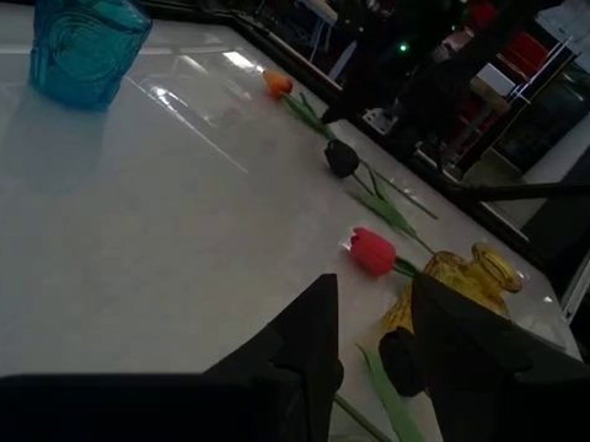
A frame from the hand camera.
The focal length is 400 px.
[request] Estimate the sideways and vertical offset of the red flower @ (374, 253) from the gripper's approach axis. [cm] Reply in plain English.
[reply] To line the gripper up with the red flower @ (374, 253) in its own frame, it should move 2.1 centimeters to the right and 9.4 centimeters down.
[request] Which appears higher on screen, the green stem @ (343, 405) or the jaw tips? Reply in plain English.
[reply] In the picture, the jaw tips appear higher than the green stem @ (343, 405).
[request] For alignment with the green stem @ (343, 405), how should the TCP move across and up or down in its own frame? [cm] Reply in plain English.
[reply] The sideways and vertical offset from the gripper's axis to the green stem @ (343, 405) is 0.8 centimeters to the left and 13.3 centimeters down.
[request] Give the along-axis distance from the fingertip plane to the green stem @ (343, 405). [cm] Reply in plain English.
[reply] Only counting the approach direction, the green stem @ (343, 405) is forward of the fingertip plane by 9.5 centimeters.
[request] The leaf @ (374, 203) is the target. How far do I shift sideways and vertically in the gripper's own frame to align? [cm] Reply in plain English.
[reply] The alignment correction needed for the leaf @ (374, 203) in the gripper frame is 3.1 centimeters to the right and 8.7 centimeters down.
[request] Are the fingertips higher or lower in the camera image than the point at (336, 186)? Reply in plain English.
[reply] The fingertips are lower in the camera image.
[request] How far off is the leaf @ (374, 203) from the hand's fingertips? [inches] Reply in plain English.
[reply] The straight-line distance between the gripper tips and the leaf @ (374, 203) is 15.3 inches.
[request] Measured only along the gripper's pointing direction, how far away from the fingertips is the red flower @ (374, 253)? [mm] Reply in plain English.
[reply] Measured along the approach axis, the fingertips are short of the red flower @ (374, 253) by 238 millimeters.
